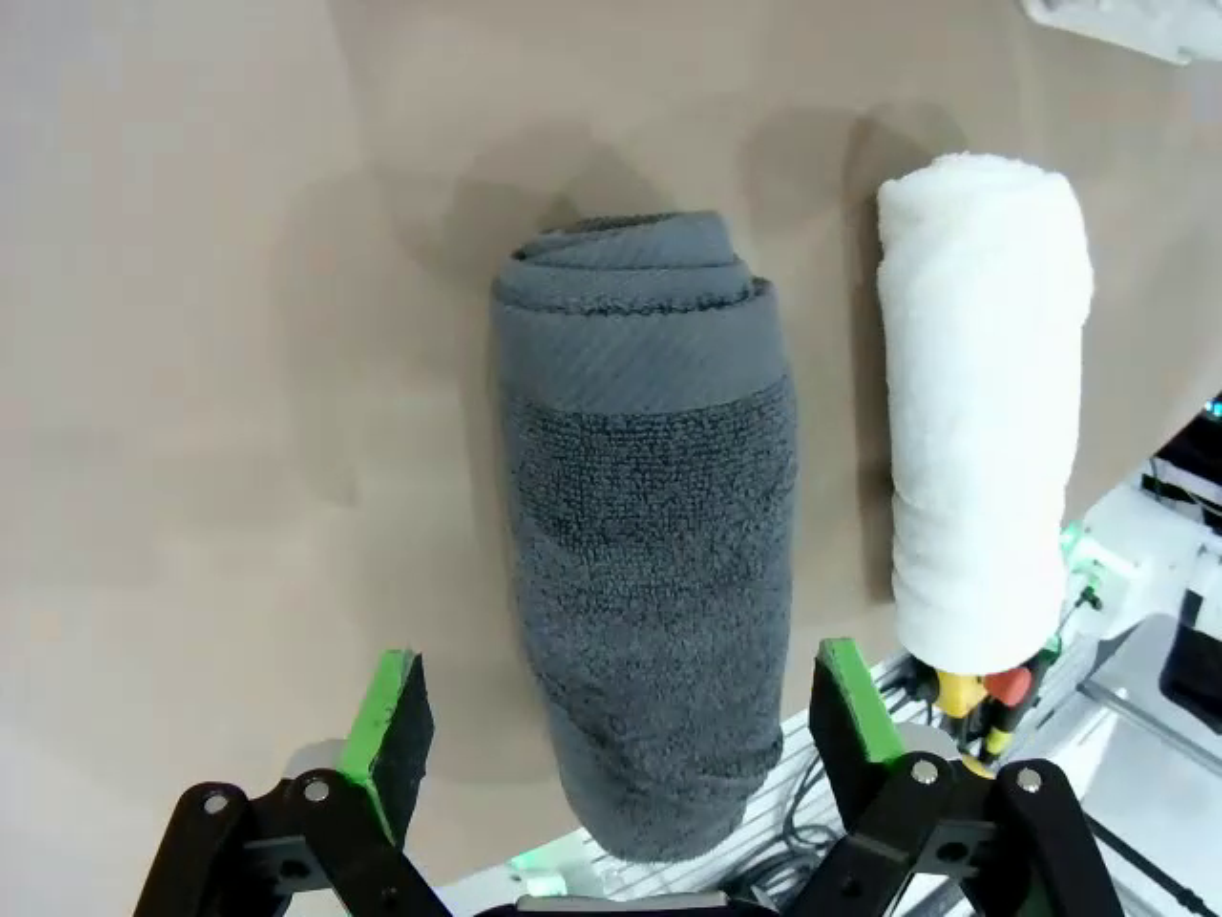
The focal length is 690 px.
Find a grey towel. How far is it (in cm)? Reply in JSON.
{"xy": [650, 518], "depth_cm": 15.6}
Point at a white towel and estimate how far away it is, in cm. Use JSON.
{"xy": [984, 402], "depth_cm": 22.2}
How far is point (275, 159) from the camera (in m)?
0.157
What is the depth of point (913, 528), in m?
0.263
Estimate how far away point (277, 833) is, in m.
0.092
